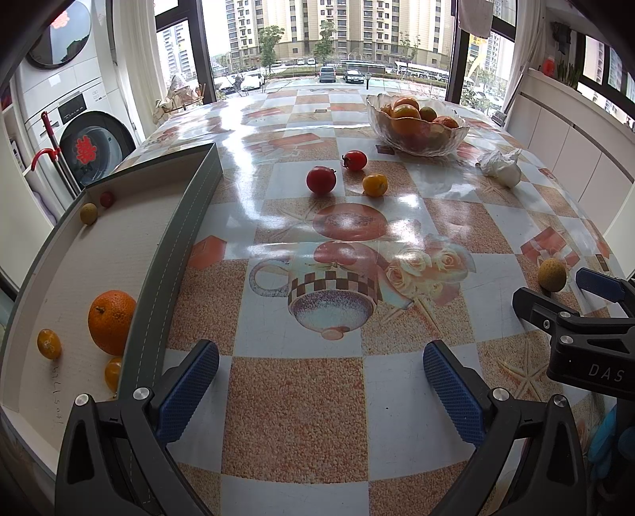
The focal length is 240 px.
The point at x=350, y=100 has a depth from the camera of 39 cm.
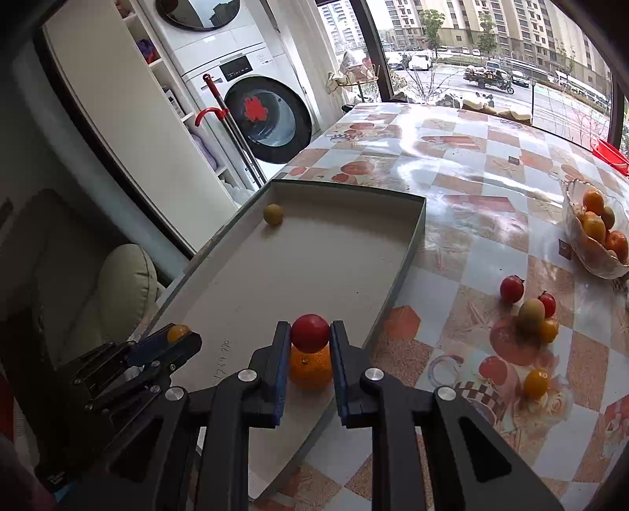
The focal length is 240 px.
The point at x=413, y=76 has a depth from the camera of 199 cm.
